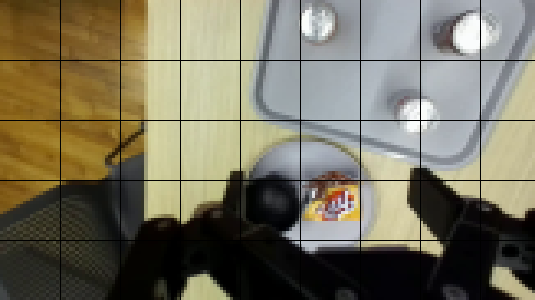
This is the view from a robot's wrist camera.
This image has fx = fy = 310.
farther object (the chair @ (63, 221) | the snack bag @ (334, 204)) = chair
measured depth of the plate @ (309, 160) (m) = 0.60
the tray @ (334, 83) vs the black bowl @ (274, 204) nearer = tray
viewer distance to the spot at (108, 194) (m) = 1.10
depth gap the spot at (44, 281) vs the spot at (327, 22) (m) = 0.49
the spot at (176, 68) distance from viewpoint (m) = 0.62
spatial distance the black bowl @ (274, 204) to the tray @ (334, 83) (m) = 0.27
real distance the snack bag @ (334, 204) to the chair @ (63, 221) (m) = 0.85
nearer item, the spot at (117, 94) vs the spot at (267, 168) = spot at (267, 168)
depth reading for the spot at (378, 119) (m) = 0.55
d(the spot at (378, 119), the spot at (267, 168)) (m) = 0.23
